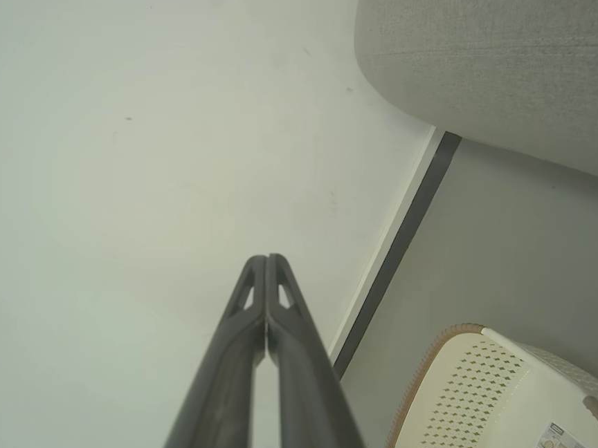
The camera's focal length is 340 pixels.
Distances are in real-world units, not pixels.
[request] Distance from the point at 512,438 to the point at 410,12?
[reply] Around 0.546 metres, point to point.
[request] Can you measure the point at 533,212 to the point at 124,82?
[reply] About 0.641 metres apart.
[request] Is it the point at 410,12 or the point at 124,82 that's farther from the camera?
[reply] The point at 124,82 sits farther back.
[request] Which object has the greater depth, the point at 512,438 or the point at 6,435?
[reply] The point at 6,435 sits farther back.
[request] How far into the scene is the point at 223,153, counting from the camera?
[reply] Its depth is about 0.581 metres.
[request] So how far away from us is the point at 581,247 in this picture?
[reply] Approximately 0.444 metres.
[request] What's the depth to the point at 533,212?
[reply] Depth: 0.513 metres.
